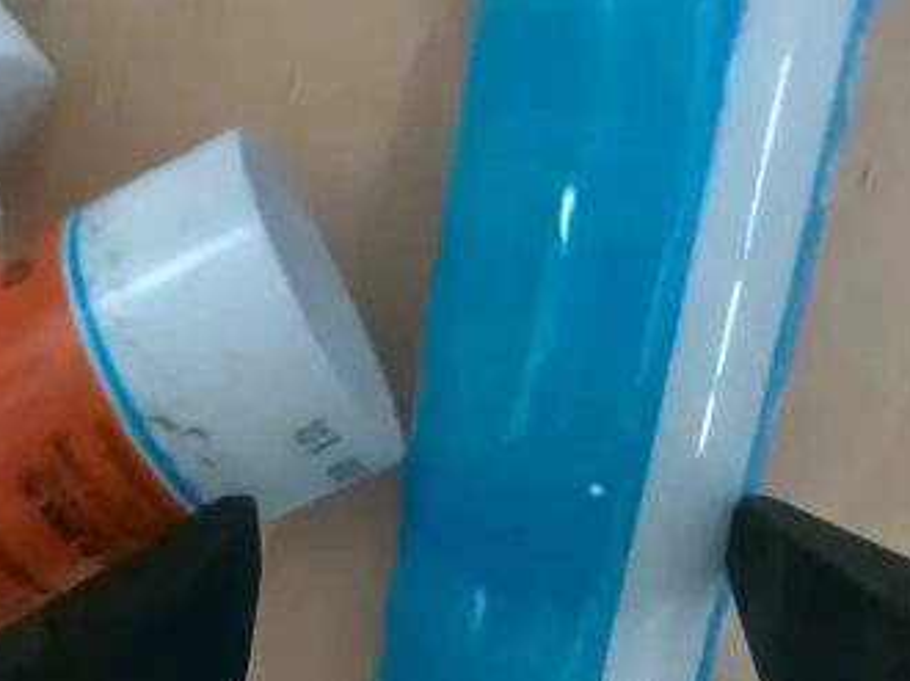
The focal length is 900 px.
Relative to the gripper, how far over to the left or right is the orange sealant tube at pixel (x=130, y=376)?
Left 4 cm.

